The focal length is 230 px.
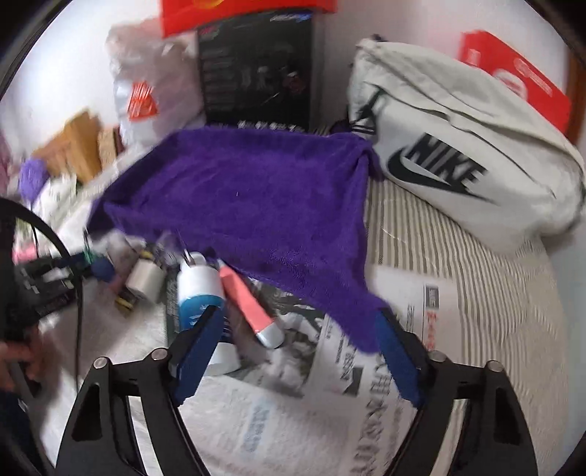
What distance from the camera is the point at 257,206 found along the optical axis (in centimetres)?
23.5

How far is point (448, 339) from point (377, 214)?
0.498ft

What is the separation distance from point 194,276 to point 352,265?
11.1 centimetres

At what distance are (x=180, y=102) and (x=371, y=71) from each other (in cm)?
33.1

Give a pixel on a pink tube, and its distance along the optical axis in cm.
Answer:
[245, 300], 15.8 cm

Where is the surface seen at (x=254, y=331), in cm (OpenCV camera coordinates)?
(-3.2, 6.1, 15.6)

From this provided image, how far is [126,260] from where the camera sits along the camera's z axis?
181 millimetres

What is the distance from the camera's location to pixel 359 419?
0.113 meters

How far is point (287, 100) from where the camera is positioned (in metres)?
0.309

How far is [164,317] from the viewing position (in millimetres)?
158

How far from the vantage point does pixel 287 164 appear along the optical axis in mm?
289

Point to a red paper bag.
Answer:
(513, 81)

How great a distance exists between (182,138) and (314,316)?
36.0cm

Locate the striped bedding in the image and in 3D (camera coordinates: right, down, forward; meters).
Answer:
[476,275], at (0.192, 0.028, 0.185)

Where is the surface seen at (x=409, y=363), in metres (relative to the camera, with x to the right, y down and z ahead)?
(0.041, 0.041, 0.067)

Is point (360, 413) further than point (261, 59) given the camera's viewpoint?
No

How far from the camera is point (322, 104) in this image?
1.240 ft

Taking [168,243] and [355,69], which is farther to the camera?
[355,69]

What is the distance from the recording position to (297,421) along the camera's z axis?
11.4 centimetres
